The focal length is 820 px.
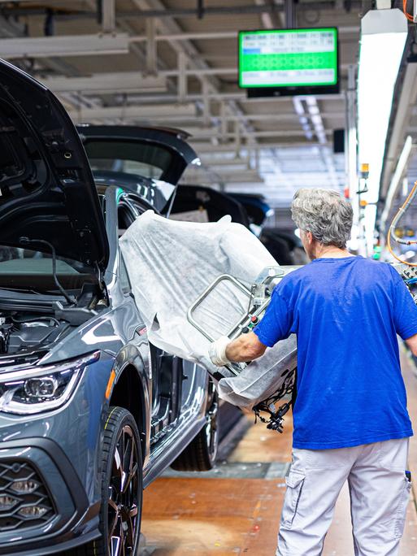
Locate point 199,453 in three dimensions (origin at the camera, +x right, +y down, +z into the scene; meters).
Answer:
(-0.06, 1.18, 5.50)

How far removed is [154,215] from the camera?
378cm

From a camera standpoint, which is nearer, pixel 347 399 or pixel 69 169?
pixel 347 399

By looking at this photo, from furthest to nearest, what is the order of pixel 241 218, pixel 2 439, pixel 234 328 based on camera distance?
pixel 241 218 → pixel 234 328 → pixel 2 439

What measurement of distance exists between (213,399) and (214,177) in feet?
55.8

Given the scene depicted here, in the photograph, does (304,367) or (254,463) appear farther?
(254,463)

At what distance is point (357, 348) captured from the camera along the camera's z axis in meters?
2.78

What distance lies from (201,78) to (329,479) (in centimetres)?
1182

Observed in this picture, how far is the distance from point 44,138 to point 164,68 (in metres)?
11.5

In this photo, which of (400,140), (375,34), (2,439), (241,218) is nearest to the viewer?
(2,439)

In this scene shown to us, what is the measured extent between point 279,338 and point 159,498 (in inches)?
103

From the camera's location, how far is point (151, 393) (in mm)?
3861

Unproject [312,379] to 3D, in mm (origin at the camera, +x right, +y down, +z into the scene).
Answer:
(358, 349, 2824)

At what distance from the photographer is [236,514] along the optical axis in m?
4.79

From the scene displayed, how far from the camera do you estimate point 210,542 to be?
4316mm

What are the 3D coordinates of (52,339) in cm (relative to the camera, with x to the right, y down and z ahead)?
(-60, 24, 318)

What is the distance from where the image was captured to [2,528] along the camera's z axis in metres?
2.68

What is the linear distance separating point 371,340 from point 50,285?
177 centimetres

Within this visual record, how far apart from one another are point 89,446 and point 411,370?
1119 centimetres

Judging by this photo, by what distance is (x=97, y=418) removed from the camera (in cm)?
296

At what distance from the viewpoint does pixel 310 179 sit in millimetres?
26891

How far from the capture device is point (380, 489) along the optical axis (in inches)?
111

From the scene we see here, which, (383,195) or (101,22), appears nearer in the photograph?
(101,22)
